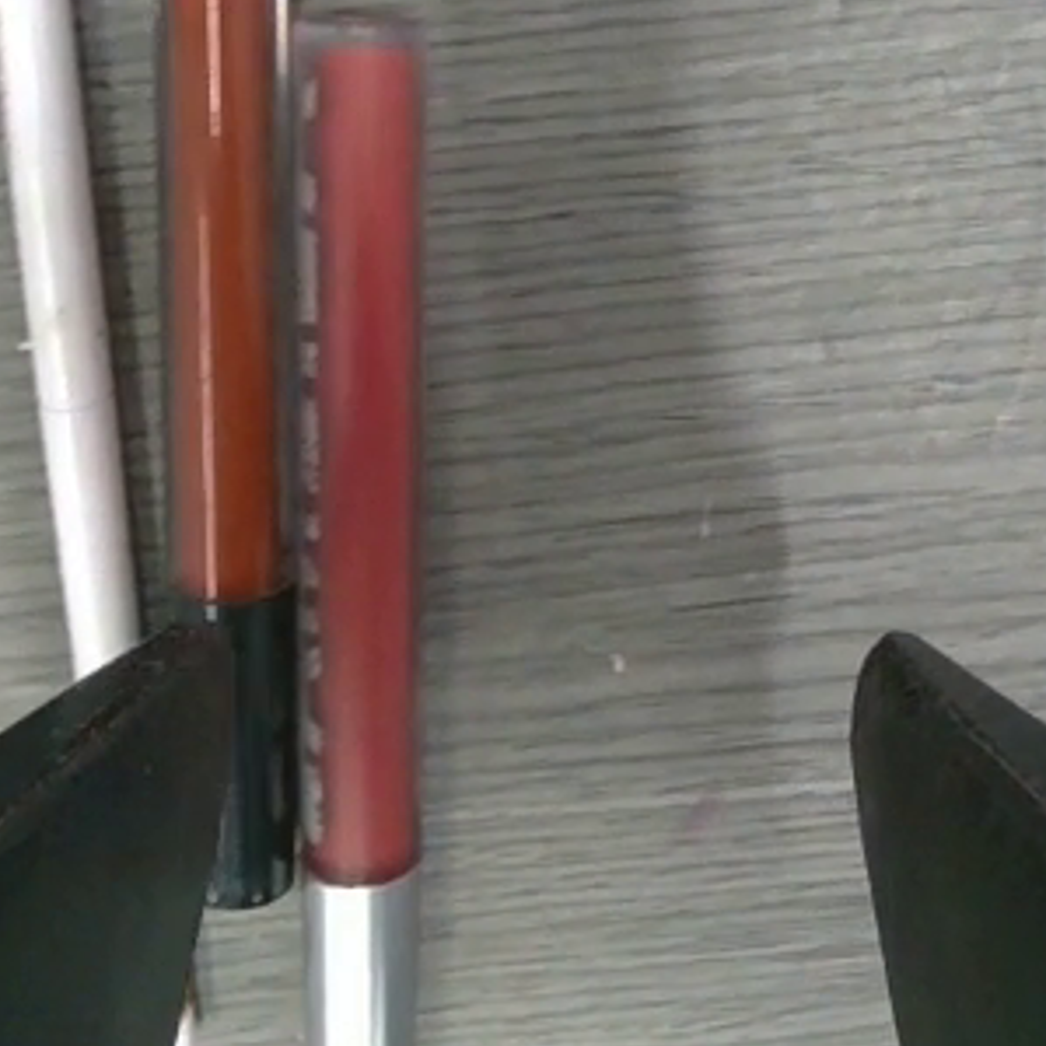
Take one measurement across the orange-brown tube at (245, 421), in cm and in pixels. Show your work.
True span: about 1.2 cm
Edge pixels: (170, 421), (286, 421)
Apparent span = 286 - 170 = 116 px
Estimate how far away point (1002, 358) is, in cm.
16.5
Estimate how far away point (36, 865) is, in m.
0.10
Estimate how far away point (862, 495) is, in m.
0.17
